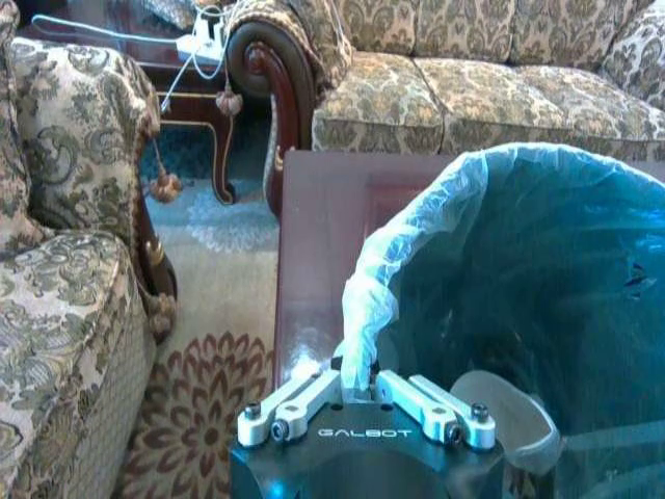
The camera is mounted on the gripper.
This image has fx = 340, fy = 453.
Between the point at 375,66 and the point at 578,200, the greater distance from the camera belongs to the point at 375,66.
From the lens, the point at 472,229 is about 22.2 centimeters away.
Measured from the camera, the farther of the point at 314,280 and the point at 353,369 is the point at 314,280.
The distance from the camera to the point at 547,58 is 176.1 centimeters.
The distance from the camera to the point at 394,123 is 127.7 centimeters.
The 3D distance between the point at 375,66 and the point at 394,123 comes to 36.1 centimeters.
